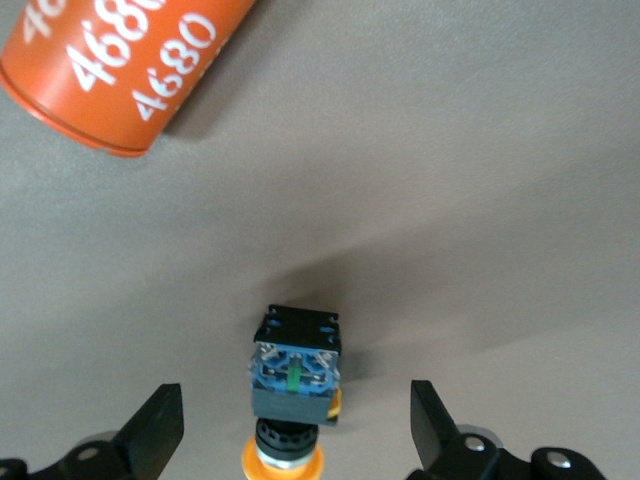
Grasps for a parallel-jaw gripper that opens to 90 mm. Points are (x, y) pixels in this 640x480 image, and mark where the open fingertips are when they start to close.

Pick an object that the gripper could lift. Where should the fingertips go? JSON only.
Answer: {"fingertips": [[233, 353], [366, 364]]}

